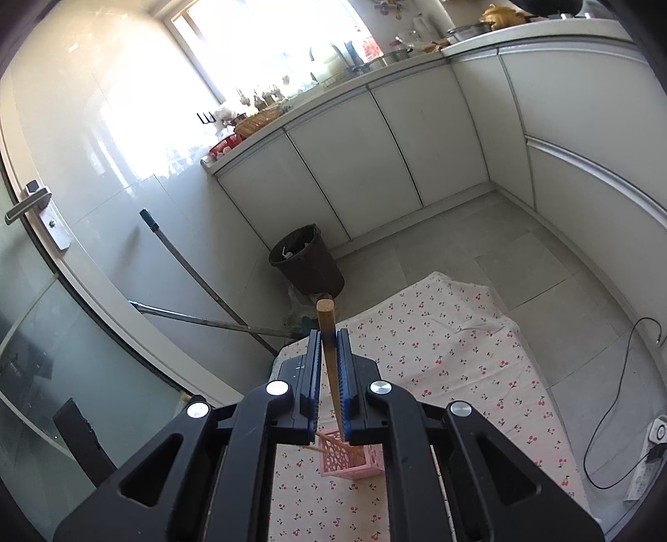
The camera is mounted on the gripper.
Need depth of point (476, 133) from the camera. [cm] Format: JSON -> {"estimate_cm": 91.3}
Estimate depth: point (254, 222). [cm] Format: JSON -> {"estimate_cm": 121.5}
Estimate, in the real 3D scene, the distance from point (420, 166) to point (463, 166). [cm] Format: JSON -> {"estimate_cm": 23.0}
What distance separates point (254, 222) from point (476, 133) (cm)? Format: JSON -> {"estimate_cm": 116.2}
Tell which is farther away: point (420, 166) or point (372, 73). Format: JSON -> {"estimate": "point (420, 166)"}
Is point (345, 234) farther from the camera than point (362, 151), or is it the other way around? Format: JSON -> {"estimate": "point (345, 234)"}
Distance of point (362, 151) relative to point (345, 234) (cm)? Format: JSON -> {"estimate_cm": 42.5}
